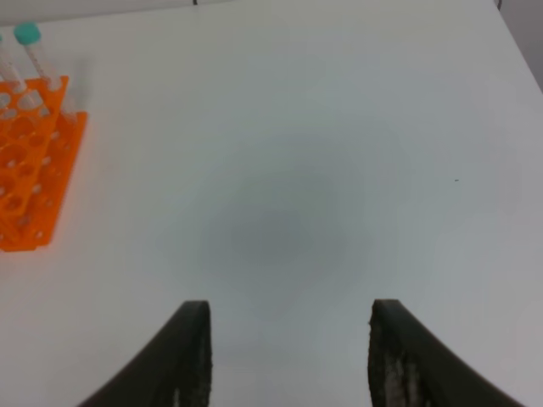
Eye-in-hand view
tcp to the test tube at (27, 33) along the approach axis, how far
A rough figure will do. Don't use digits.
fifteen inches
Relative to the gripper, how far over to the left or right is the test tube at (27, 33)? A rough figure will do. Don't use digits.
left: eight inches
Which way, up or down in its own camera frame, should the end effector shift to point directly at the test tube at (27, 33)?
up
